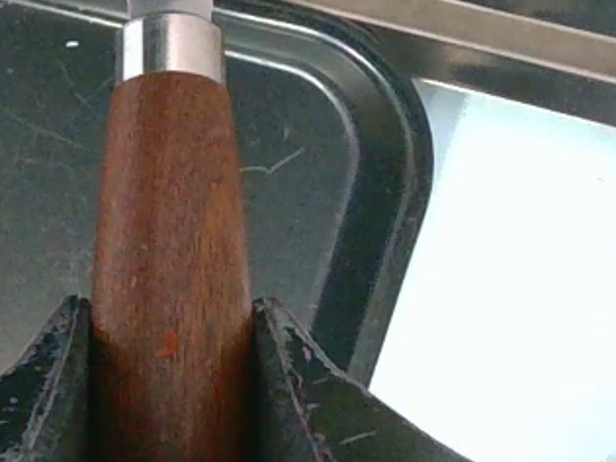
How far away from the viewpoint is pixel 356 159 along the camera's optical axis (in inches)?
8.84

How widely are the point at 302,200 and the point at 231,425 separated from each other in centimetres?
11.5

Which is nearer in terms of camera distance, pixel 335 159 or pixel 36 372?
pixel 36 372

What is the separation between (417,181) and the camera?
0.204 m

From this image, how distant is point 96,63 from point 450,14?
90 millimetres

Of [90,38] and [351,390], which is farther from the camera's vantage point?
[90,38]

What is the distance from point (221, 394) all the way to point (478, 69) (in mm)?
124

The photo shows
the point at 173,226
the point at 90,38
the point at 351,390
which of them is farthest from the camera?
the point at 90,38

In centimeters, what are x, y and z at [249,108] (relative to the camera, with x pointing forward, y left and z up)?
(21.9, 1.6, 3.2)

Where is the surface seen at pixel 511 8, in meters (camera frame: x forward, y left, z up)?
(0.217, -0.049, 0.055)

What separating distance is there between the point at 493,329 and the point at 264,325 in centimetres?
13.0

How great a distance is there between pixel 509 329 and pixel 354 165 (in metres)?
0.063

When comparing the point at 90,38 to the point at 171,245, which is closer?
the point at 171,245

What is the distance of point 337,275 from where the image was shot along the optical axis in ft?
0.759

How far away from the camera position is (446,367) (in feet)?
0.801

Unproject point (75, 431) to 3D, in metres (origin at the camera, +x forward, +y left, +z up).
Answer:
(0.095, 0.027, -0.023)

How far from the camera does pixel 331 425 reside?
0.090 metres

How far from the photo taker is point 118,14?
21.0 centimetres

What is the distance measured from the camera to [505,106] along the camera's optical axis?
224mm

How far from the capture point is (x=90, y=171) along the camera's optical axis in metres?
0.222

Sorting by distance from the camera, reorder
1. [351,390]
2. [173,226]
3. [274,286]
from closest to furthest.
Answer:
[351,390] < [173,226] < [274,286]

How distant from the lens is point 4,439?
82 millimetres

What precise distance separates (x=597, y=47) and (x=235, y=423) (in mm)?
146
